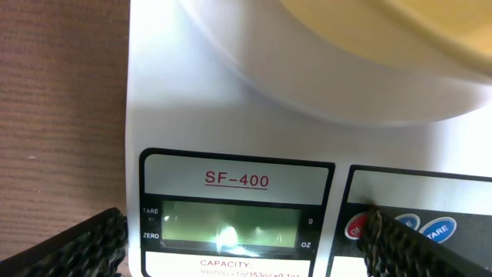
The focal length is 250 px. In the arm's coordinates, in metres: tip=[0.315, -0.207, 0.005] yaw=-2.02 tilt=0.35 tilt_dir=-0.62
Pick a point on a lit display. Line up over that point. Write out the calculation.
Lit display: pixel (231, 226)
Going straight down, the gripper lands at: (245, 227)
Error right in the picture ≈ -0.005 m
Error up in the picture ≈ 0.002 m
Picture right, in the arm's axes = (cos(yaw), sin(yaw)) = (cos(-2.02), sin(-2.02)) = (-0.434, -0.901)
Picture up, in the arm's axes = (-sin(yaw), cos(yaw)) = (0.901, -0.434)
Move = error right × picture right + error up × picture up = -0.005 × (-0.434, -0.901) + 0.002 × (0.901, -0.434) = (0.004, 0.004) m
New position = tip + move = (0.315, -0.207) + (0.004, 0.004) = (0.319, -0.203) m
Length of the move = √(0.004² + 0.004²) = 0.006 m
Already lined up (within 0.02 m)? 0.006 < 0.02, so yes
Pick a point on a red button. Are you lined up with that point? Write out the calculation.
Red button: pixel (355, 226)
Going straight down, the gripper lands at: (245, 227)
Error right in the picture ≈ 0.042 m
Error up in the picture ≈ 0.001 m
Picture right, in the arm's axes = (cos(yaw), sin(yaw)) = (cos(-2.02), sin(-2.02)) = (-0.434, -0.901)
Picture up, in the arm's axes = (-sin(yaw), cos(yaw)) = (0.901, -0.434)
Move = error right × picture right + error up × picture up = 0.042 × (-0.434, -0.901) + 0.001 × (0.901, -0.434) = (-0.017, -0.038) m
New position = tip + move = (0.315, -0.207) + (-0.017, -0.038) = (0.298, -0.245) m
Length of the move = √((-0.017)² + (-0.038)²) = 0.042 m
Lined up (within 0.02 m)? 0.042 ≥ 0.02, so no
